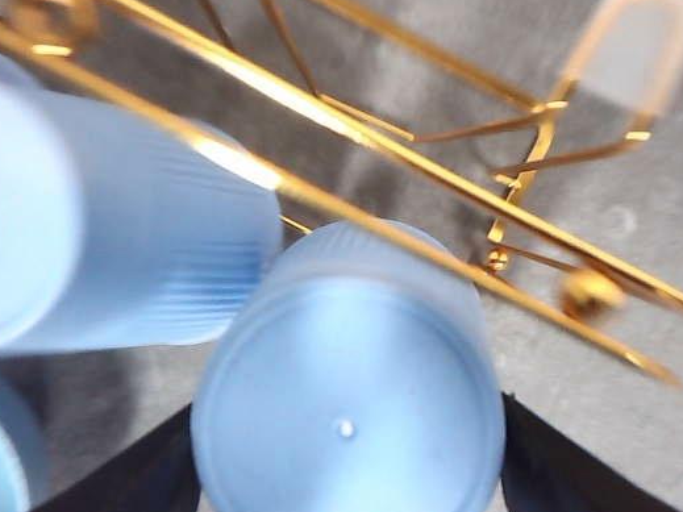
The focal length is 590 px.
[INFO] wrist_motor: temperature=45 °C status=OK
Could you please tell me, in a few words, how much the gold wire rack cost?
Can't tell from the photo.

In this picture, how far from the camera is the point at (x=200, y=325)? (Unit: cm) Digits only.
17.4

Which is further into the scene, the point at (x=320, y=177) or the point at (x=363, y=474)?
point at (x=320, y=177)

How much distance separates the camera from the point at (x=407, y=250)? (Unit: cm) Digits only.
12.2

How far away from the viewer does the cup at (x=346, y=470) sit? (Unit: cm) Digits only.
10.1

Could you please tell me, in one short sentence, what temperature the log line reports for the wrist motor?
The log line reports a wrist motor temperature of 45 °C.

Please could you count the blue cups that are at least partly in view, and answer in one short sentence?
There are three blue cups at least partly in view.

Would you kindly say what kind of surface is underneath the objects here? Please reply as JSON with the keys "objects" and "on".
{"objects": "blue cups and gold wire rack", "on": "grey mottled surface"}

